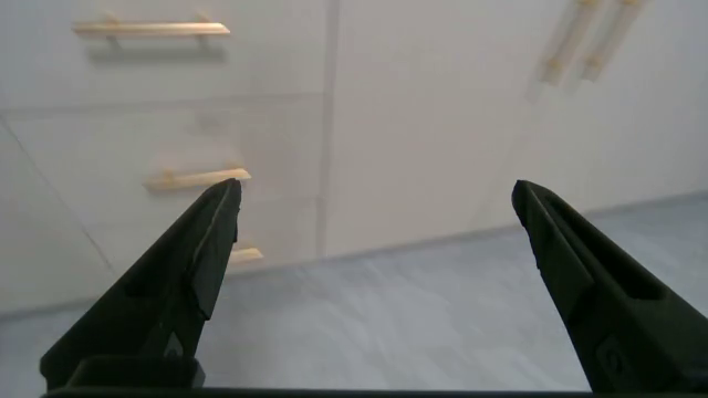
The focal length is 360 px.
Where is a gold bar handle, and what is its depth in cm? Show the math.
Position in the image: (166, 182)
Opposite edges: (144, 183), (248, 172)
Size in the image = √((248 − 144)² + (183 − 172)²) = 105 px
Real size ≈ 16.5 cm
Depth = focal length × real size ÷ size in the image = 360 × 16.5 ÷ 105 = 56.6 cm
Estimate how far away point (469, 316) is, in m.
0.918
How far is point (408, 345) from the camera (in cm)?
86.0
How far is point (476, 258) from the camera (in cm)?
102.6
